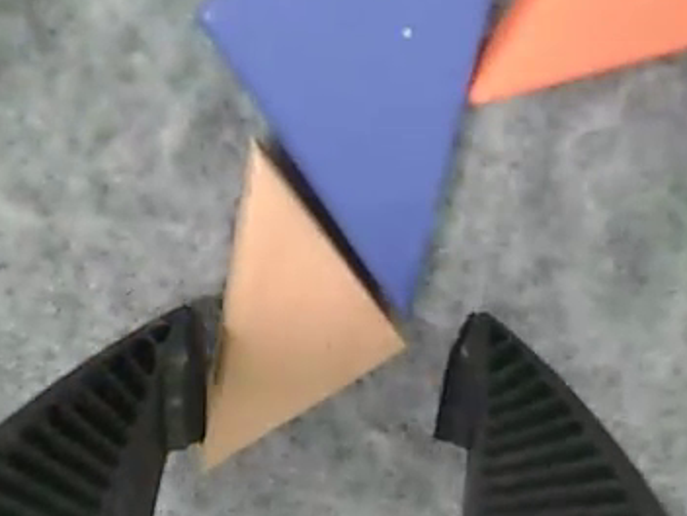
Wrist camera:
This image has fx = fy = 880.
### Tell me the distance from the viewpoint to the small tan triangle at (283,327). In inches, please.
4.6 inches

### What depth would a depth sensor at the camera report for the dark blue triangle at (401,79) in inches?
4.2 inches

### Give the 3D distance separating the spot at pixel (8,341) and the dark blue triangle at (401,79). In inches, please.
2.5 inches

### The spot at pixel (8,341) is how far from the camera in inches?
4.7 inches

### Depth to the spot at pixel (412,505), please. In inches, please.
5.5 inches

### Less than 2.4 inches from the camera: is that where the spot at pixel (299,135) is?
no

